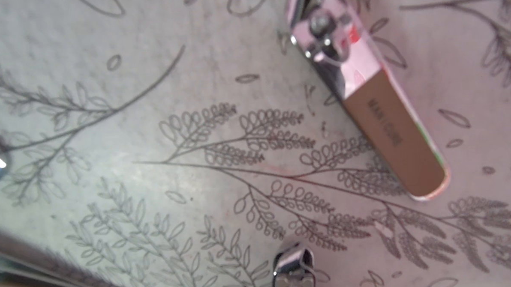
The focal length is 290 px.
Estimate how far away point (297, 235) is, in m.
0.09
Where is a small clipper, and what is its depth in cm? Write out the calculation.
Location: (329, 35)
Edge pixels: (338, 97), (384, 63)
Span in pixels = √((384 − 338)² + (97 − 63)²) = 57 px
True span ≈ 1.1 cm
Distance from the camera = focal length × true span ÷ span in pixels = 290 × 1.1 ÷ 57 = 5.6 cm
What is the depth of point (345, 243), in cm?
8.7
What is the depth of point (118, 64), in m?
0.07
